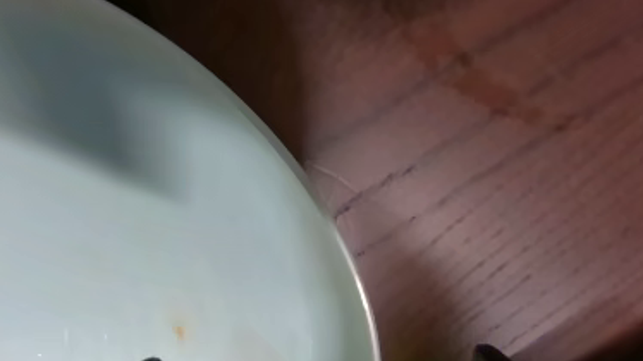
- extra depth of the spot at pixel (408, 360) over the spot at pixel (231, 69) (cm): 5.2
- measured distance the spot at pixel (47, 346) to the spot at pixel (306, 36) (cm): 10.8
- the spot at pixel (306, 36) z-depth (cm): 14.0
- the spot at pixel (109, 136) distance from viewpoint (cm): 12.6
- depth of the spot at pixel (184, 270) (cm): 14.3
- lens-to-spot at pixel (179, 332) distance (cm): 14.9
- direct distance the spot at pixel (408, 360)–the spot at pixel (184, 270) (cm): 9.0
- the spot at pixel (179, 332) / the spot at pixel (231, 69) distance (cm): 7.1
